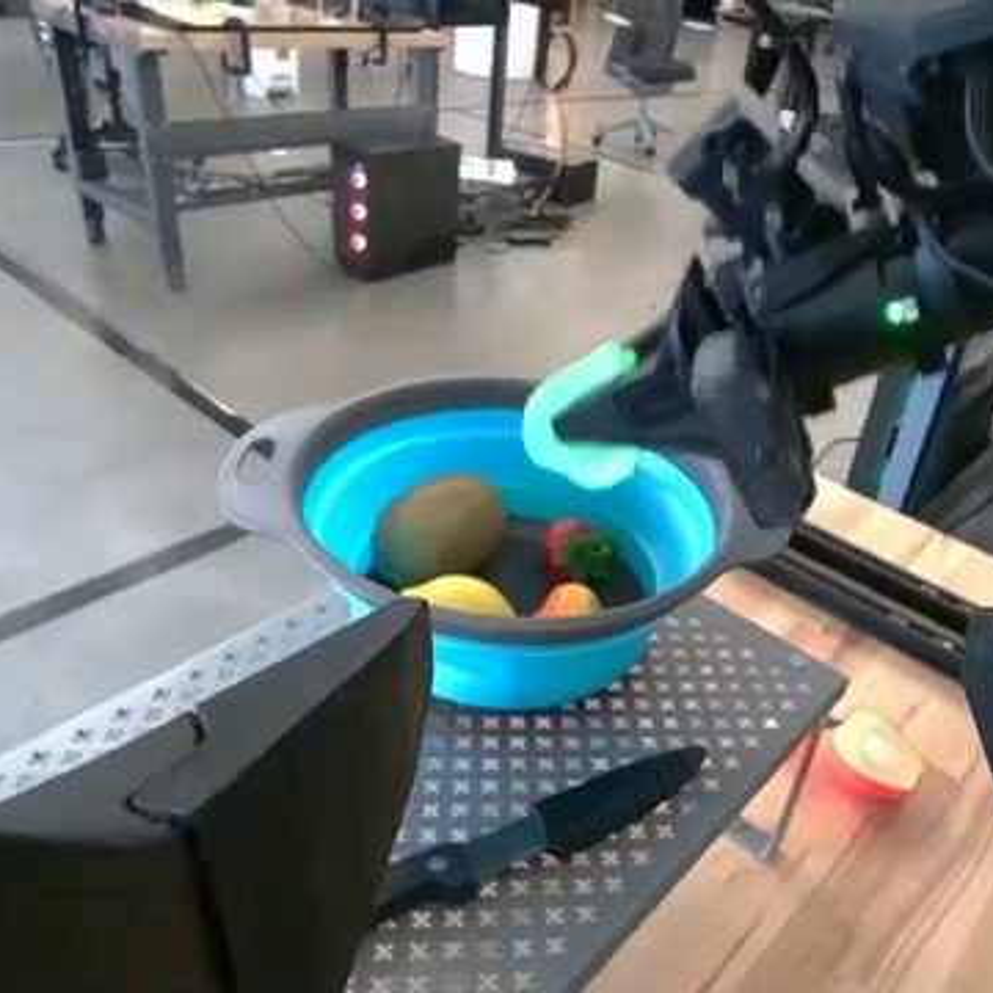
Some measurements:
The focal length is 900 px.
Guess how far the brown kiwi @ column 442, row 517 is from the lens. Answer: around 41.9 centimetres
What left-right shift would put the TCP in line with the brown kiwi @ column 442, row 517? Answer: 9.3 centimetres to the left
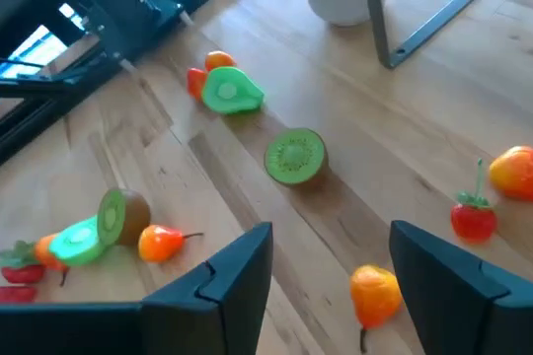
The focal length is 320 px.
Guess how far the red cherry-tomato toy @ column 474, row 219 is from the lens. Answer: around 19.4 centimetres
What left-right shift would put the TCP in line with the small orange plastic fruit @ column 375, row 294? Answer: 2.9 centimetres to the right
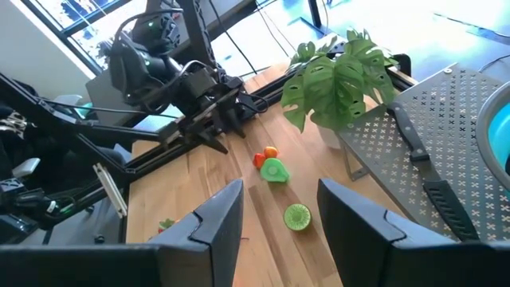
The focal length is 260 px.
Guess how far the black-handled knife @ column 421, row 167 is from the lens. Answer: around 30.8 centimetres
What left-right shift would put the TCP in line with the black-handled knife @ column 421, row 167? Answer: 18.4 centimetres to the right
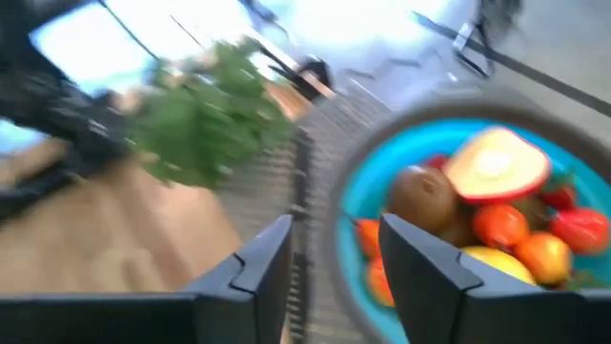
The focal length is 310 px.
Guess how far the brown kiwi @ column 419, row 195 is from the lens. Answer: around 21.1 centimetres
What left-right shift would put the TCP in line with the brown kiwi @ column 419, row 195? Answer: 6.3 centimetres to the right
